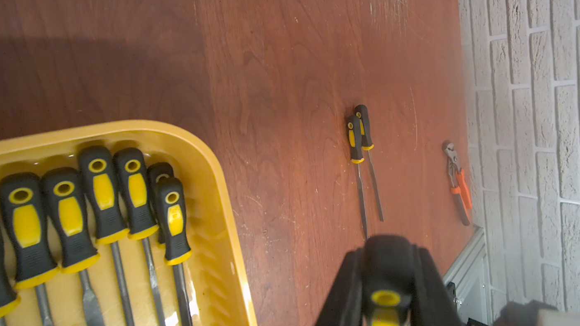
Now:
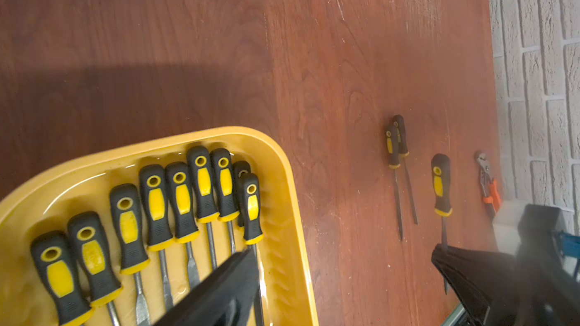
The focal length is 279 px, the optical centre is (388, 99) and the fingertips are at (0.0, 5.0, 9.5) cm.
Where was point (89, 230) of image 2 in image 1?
out of view
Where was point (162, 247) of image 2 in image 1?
[40, 281]
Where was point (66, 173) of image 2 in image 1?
out of view
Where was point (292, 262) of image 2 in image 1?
[229, 282]
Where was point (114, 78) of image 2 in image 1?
out of view
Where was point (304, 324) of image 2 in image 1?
out of view
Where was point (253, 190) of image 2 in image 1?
[174, 199]
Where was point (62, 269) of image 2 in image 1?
out of view
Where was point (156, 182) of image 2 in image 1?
[26, 196]
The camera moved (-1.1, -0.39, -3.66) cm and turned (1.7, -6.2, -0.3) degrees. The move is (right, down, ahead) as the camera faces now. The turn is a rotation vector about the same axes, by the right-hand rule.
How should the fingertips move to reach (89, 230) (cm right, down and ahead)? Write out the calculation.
In image 1: out of view, so can't triangulate
Depth by eye ~ 19.1 cm
Right of the camera ~ -20.6 cm
Down from the camera ~ 8.5 cm
Offset = (right, down, depth) - fingertips = (-20.6, 8.5, 19.1) - (0.0, 5.0, 9.5) = (-20.6, 3.5, 9.6) cm
Is that point where the fingertips would close? no
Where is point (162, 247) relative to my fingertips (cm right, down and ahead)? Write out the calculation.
In image 1: (40, 281)
Lens distortion: small
Corrected for the turn = (40, 281) rotated by (-1.7, 6.2, 0.3) degrees = (102, 269)
Parallax in x = 102 - 162 = -60 px
Pixels from centre = 102 - 388 = -286 px
Depth = (focal length * move right - pixels from centre * move ahead) / parallax = (279 * (-1.1) - (-286) * (-3.66)) / (-60) = (-306.9 - 1046.76) / (-60) = -1353.66 / (-60) = 22.6 cm
Right of the camera ~ -18.4 cm
Down from the camera ~ 11.3 cm
Offset = (right, down, depth) - fingertips = (-18.4, 11.3, 22.6) - (0.0, 5.0, 9.5) = (-18.4, 6.3, 13.1) cm
Is that point where the fingertips would close? no
